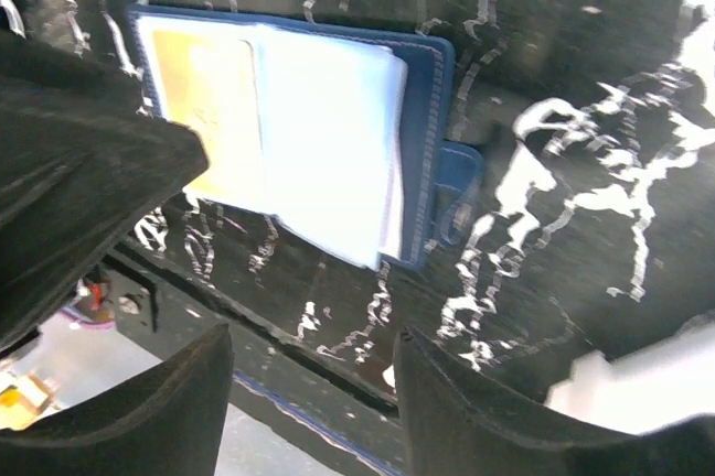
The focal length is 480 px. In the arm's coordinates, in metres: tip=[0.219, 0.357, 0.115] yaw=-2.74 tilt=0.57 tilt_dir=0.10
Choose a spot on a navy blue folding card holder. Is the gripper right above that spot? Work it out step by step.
Navy blue folding card holder: at (441, 164)
Spot straight below the gripper: (412, 204)
Gap right in the image ~ 0.006 m
Gap up in the image ~ 0.016 m
Image right, in the arm's axes = (cos(yaw), sin(yaw)) = (cos(-2.74), sin(-2.74)) = (-0.920, -0.391)
Image up, in the arm's axes = (-sin(yaw), cos(yaw)) = (0.391, -0.920)
Move = gap right * image right + gap up * image up = 0.006 * (-0.920, -0.391) + 0.016 * (0.391, -0.920) = (0.001, -0.017) m
New position = tip + move = (0.219, 0.357) + (0.001, -0.017) = (0.220, 0.340) m
Length of the move = sqrt(0.001**2 + (-0.017)**2) = 0.017 m
Lined up (within 0.02 m)? 0.017 < 0.02, so yes
